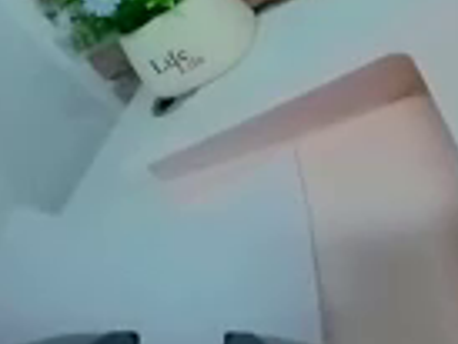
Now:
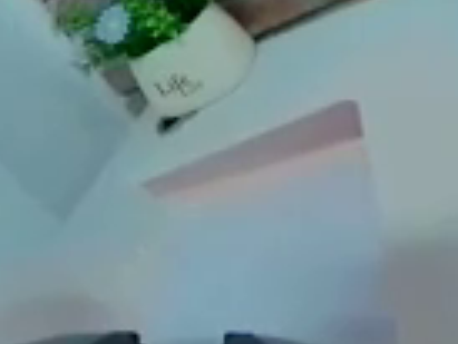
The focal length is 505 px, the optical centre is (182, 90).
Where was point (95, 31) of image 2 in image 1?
[83, 5]
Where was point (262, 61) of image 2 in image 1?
[264, 34]
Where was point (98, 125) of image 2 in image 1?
[84, 112]
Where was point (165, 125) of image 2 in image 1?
[161, 106]
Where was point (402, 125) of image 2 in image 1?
out of view
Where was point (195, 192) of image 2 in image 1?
[206, 173]
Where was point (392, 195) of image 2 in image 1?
out of view
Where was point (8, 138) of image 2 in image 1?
out of view
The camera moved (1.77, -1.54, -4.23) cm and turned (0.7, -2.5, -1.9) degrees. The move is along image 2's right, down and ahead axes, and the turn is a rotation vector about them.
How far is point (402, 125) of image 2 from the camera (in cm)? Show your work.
In image 1: out of view, so can't triangulate
Depth: about 20.5 cm
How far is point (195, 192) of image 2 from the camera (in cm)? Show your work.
In image 1: (206, 173)
Lens distortion: small
Corrected for the turn = (206, 173) rotated by (-0.7, 2.5, 1.9) degrees = (225, 181)
Parallax in x = 225 - 195 = 30 px
Pixels from centre = 225 - 182 = 43 px
Depth = (focal length * move right - pixels from centre * move ahead) / parallax = (505 * 1.77 - 43 * (-4.23)) / 30 = (893.85 - (-181.89)) / 30 = 1075.74 / 30 = 35.9 cm
